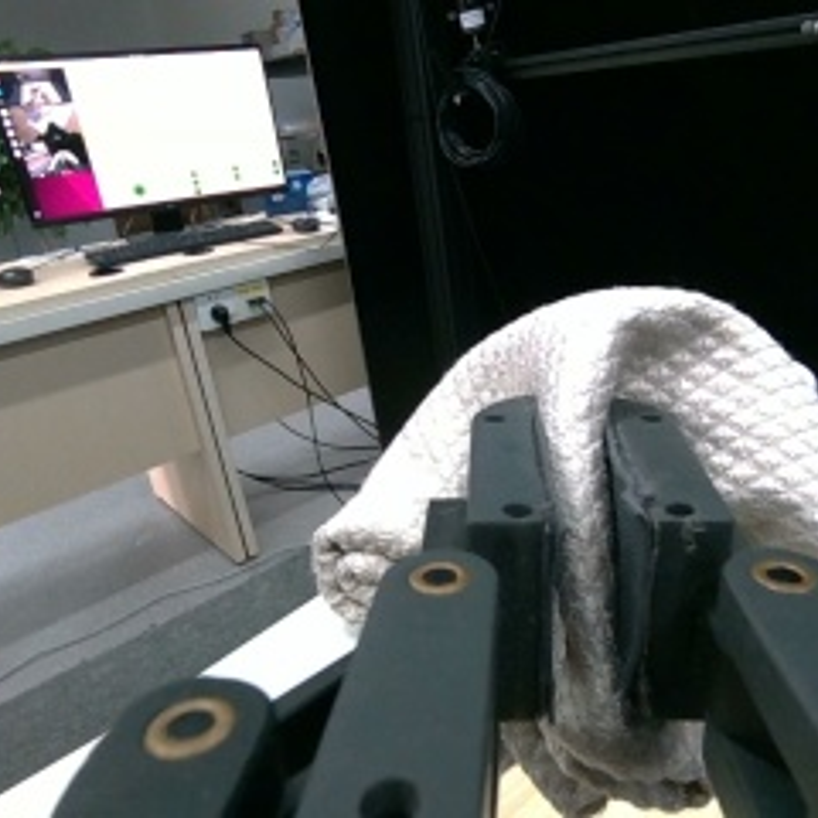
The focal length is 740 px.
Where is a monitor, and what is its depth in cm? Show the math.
Pixel: (138, 127)
Edge pixels: (130, 54), (140, 214)
Apparent span = sqrt((140 - 130)^2 + (214 - 54)^2) = 160 px
True span ≈ 35.6 cm
Depth = focal length * true span / apparent span = 740 * 35.6 / 160 = 164.7 cm
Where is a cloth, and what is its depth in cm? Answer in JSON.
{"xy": [656, 345], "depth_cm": 11.0}
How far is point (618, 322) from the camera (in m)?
0.105
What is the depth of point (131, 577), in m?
1.823
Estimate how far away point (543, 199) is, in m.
1.375
